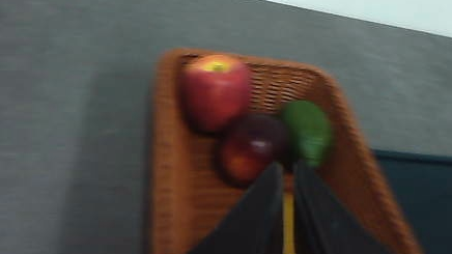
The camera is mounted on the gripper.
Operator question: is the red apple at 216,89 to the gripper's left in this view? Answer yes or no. Yes
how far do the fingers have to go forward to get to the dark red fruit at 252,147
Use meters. 0.243
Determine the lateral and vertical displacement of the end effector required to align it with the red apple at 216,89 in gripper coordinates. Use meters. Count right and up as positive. -0.068, -0.103
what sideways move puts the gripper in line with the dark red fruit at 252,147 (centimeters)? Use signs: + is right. -3.2
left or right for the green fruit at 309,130 right
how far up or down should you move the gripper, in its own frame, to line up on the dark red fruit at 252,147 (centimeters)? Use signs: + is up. -13.6
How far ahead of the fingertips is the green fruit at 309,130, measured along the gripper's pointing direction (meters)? 0.286
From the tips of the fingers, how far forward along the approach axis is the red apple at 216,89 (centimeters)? 29.0
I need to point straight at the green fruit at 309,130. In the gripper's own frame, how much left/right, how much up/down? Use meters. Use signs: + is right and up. 0.018, -0.142
